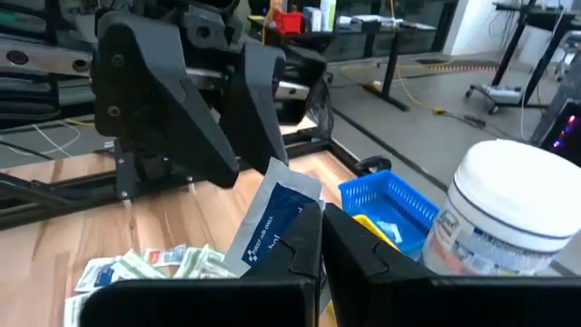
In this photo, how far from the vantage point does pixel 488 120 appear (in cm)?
290.6

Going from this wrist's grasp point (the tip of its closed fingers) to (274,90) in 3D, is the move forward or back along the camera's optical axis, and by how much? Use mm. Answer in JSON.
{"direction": "forward", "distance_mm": 71}

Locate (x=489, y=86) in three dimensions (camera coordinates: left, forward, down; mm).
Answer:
(-2125, 3195, -838)

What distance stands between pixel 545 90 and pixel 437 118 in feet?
4.707

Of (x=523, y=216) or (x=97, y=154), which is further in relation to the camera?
(x=97, y=154)

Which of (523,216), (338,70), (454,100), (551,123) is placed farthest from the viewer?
(338,70)

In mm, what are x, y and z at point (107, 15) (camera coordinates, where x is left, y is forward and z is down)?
(74, 114, -58)

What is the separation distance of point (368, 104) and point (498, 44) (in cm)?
324.3

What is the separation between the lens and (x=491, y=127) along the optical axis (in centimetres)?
277.9

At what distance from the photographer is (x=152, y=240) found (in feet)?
1.427

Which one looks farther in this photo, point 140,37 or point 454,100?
point 454,100

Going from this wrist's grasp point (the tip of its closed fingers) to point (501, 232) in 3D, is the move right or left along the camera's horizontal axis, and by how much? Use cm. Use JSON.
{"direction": "right", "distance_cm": 17.0}

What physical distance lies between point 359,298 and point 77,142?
262.5cm

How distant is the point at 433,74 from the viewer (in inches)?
159.37

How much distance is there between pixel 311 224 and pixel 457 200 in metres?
0.257

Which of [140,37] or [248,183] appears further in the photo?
[248,183]

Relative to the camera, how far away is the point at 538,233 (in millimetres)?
243

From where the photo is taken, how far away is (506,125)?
282.8cm

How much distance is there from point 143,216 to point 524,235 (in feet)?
1.630

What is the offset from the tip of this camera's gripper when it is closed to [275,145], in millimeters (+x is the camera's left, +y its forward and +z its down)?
(20, 19, -26)

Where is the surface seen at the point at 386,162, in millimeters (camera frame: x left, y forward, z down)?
(-182, 595, -2)

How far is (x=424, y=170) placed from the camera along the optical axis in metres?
2.128

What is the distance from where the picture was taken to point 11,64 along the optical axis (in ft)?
0.391

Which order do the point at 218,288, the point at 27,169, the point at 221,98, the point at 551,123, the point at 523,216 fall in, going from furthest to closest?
the point at 551,123 → the point at 27,169 → the point at 523,216 → the point at 221,98 → the point at 218,288

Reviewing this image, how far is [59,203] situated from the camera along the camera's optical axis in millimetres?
454

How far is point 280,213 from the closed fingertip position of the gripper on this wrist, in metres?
0.017

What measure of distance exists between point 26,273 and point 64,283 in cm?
5.6
